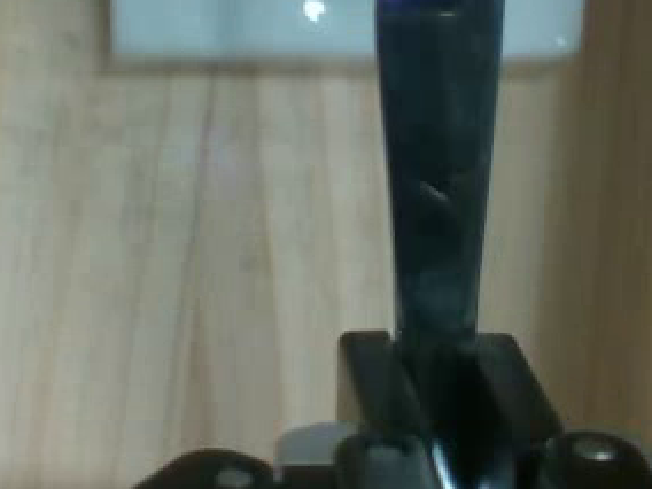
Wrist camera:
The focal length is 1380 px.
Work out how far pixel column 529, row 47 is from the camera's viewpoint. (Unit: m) 0.315 m
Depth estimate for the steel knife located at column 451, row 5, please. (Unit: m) 0.162 m
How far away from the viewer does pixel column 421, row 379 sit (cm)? 17.4 cm
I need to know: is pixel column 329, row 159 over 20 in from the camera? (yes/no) no
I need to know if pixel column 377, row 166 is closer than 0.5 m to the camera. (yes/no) yes
